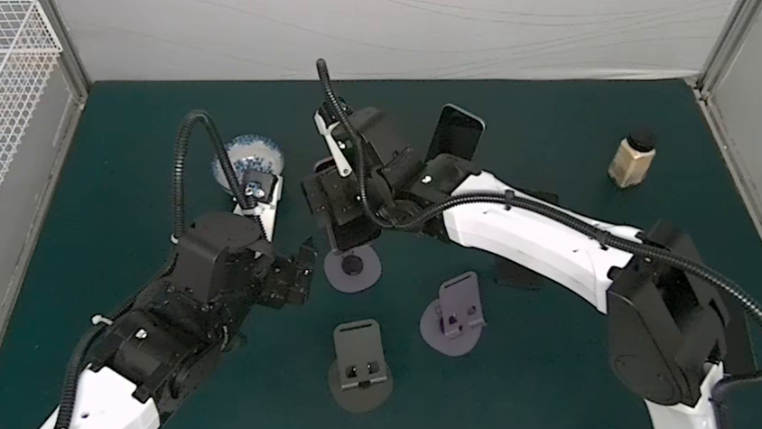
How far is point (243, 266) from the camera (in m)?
0.580
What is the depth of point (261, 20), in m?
1.150
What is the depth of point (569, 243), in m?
0.573
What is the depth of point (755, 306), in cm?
46.5
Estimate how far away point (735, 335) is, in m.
0.919
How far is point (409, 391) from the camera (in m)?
0.877
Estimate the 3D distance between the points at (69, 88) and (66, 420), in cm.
88.6
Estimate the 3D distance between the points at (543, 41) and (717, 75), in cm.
34.4
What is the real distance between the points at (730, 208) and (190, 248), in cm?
92.6
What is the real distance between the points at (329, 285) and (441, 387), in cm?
21.5
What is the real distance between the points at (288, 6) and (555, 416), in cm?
75.4
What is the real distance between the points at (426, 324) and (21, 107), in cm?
59.5
